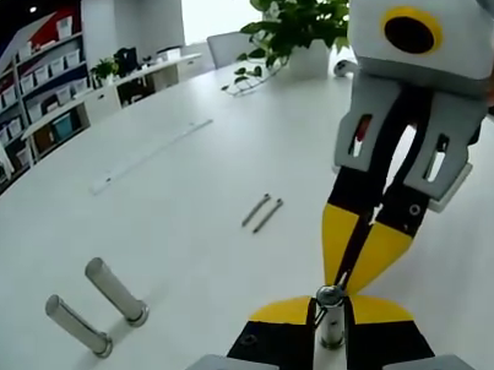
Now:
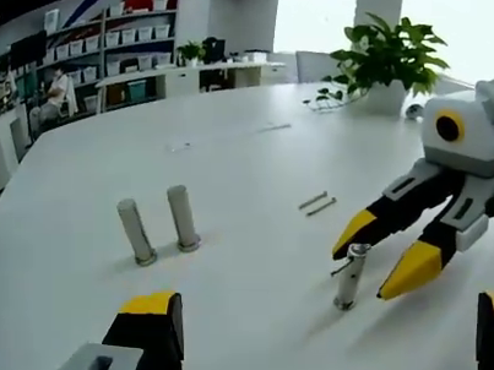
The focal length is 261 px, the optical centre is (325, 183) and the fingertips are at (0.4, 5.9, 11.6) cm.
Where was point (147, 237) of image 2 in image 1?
[90, 326]
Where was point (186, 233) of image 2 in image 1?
[127, 306]
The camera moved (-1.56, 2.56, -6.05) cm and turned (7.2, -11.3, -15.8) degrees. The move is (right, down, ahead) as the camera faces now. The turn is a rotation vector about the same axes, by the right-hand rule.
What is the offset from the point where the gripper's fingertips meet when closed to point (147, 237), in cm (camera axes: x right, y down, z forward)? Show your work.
Same point in image 1: (90, 326)
Lens distortion: too large to triangulate
Estimated depth ≈ 20.1 cm
Right of the camera ≈ -16.9 cm
Down from the camera ≈ 5.1 cm
Offset = (right, down, depth) - fingertips = (-16.9, 5.1, 20.1) - (0.4, 5.9, 11.6) = (-17.3, -0.8, 8.5) cm
If I closed now, would that point be between the fingertips? no
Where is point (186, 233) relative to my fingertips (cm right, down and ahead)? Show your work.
Same point in image 1: (127, 306)
Lens distortion: too large to triangulate
Estimated depth ≈ 22.2 cm
Right of the camera ≈ -13.3 cm
Down from the camera ≈ 4.8 cm
Offset = (right, down, depth) - fingertips = (-13.3, 4.8, 22.2) - (0.4, 5.9, 11.6) = (-13.7, -1.1, 10.6) cm
If I closed now, would that point be between the fingertips? no
